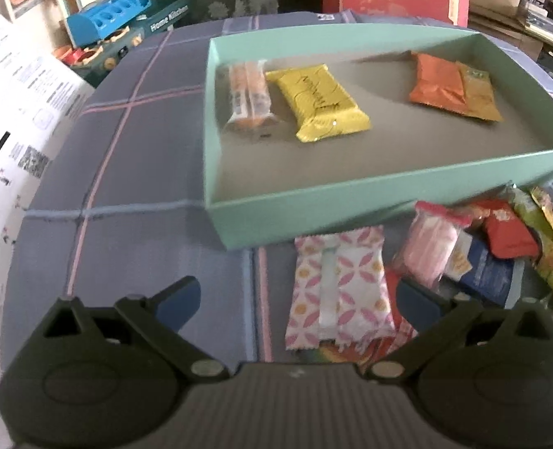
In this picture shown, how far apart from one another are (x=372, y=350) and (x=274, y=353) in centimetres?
6.1

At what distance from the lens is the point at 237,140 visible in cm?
27.2

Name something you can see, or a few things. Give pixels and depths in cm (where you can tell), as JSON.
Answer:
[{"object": "clear orange-striped packet", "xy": [249, 101]}, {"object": "yellow packet", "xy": [319, 103], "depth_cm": 26.6}, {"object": "pink-and-white patterned packet", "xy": [338, 291], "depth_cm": 18.0}, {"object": "printed paper sheet", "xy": [4, 126]}, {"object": "mint-green tray", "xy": [376, 197], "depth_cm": 19.4}, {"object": "orange packet", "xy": [437, 82], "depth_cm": 28.2}]

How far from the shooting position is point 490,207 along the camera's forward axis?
20.9 cm

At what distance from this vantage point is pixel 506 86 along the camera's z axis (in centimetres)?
29.5

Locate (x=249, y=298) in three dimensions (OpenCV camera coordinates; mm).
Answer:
(-19, 50, 203)

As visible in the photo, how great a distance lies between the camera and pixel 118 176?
0.891 ft

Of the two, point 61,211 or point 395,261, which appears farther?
point 61,211

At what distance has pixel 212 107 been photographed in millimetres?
256

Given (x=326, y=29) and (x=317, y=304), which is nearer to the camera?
(x=317, y=304)

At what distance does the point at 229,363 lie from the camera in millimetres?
179

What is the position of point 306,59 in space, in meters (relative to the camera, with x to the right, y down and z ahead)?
(0.034, -0.201, 0.334)

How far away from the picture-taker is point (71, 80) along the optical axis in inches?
17.24

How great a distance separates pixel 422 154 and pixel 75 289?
326 millimetres

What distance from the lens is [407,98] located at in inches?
11.79

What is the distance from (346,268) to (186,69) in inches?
13.48

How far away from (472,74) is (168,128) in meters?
0.392
